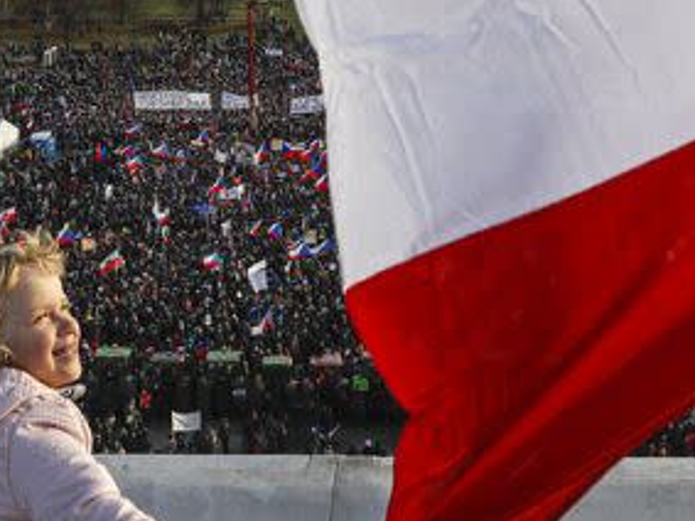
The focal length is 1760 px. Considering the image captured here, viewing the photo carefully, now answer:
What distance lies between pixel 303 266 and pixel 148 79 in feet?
59.8

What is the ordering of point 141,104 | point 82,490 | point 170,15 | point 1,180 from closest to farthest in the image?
point 82,490 → point 1,180 → point 141,104 → point 170,15

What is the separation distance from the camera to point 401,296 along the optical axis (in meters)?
2.24

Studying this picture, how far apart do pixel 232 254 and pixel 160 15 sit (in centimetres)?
3933

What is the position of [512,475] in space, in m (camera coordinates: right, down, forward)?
(0.20, 0.26, 2.19)

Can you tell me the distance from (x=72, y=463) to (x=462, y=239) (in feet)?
1.79

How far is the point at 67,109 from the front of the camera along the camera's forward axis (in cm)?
3176

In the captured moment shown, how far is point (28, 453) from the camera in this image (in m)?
2.09

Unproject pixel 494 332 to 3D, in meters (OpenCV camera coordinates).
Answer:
(0.19, 0.09, 2.24)

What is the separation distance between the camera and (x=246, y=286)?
18.8 metres

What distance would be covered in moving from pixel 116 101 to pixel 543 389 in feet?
103

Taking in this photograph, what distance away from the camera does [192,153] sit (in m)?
26.9

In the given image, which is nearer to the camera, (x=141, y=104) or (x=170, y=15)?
(x=141, y=104)

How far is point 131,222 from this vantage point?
22.0 meters

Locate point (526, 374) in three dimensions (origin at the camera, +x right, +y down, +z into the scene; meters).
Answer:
(0.23, 0.14, 2.22)

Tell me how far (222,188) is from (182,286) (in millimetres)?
4990

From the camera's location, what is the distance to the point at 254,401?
14.6 meters

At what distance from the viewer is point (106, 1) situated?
5696cm

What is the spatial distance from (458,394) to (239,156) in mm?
24364

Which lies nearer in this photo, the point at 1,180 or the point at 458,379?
the point at 458,379

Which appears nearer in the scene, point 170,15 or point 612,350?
point 612,350

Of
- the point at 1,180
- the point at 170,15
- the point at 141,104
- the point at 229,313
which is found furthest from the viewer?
the point at 170,15
